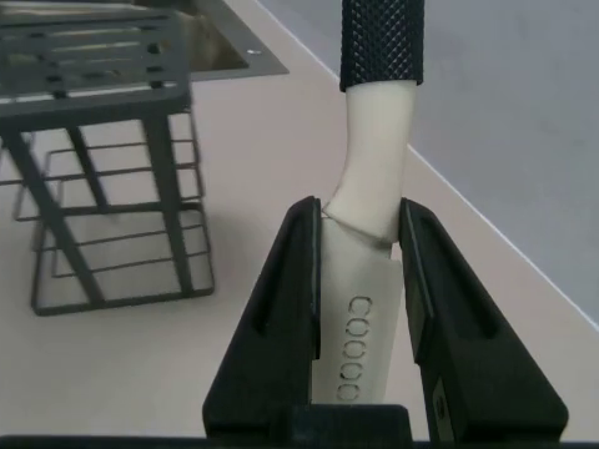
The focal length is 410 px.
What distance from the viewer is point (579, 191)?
43.9 centimetres

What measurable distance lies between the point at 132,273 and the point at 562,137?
48.4cm

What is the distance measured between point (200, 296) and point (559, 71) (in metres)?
0.452

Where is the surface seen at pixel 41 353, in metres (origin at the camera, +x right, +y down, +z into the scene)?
(-0.216, 0.109, 0.361)

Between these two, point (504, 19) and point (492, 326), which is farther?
point (504, 19)

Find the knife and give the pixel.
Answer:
[374, 162]

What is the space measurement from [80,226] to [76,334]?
121 mm

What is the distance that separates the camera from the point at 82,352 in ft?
1.207

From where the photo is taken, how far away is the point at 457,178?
1.866 feet

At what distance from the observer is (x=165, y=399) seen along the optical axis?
35.7 centimetres

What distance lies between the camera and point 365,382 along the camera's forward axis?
13.3 centimetres

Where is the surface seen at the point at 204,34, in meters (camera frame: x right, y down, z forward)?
(-0.181, -0.364, 0.795)

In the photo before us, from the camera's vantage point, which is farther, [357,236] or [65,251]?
[65,251]

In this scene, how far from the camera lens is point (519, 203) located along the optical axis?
1.647ft

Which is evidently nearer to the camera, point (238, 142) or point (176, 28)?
point (176, 28)

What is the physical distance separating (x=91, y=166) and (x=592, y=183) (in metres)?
0.514

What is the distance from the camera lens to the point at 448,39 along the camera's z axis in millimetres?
525

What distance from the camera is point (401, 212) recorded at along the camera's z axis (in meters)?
0.118
